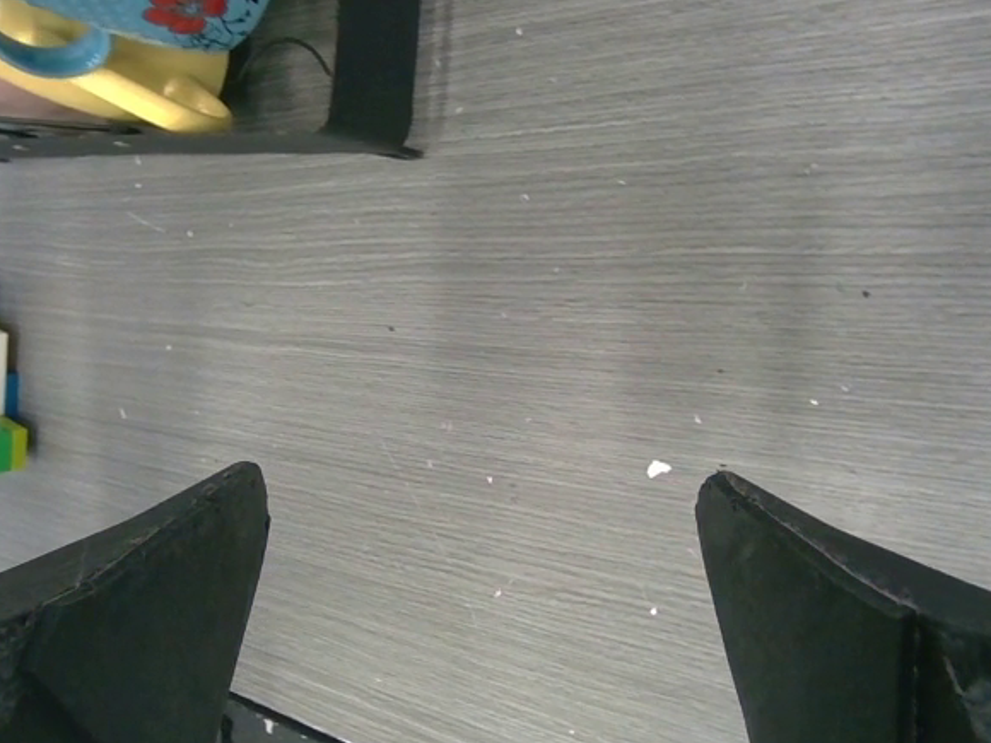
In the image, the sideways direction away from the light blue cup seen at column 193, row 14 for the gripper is right.
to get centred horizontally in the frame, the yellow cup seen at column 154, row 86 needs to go right.
